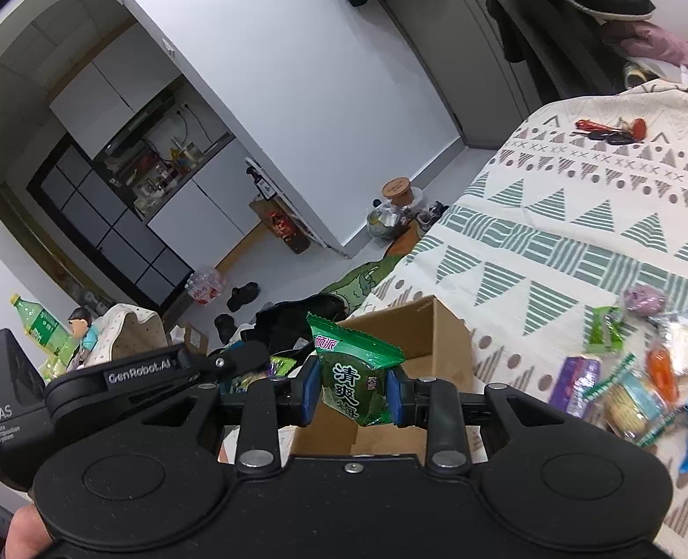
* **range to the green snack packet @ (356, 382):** 12.5 centimeters
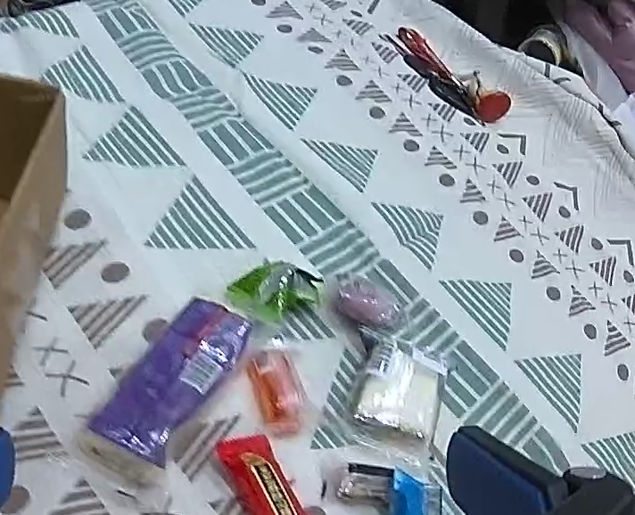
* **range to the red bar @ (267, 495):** 32.0 centimeters
